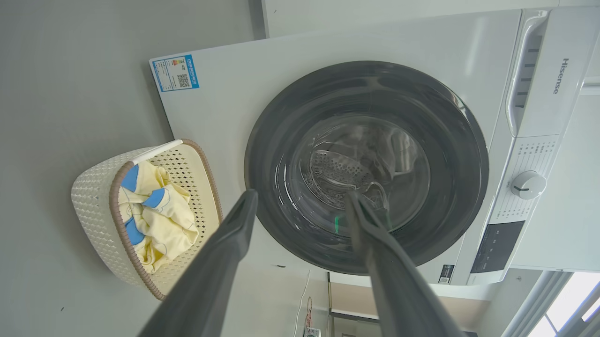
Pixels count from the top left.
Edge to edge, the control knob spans 6cm.
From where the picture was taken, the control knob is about 44cm away.
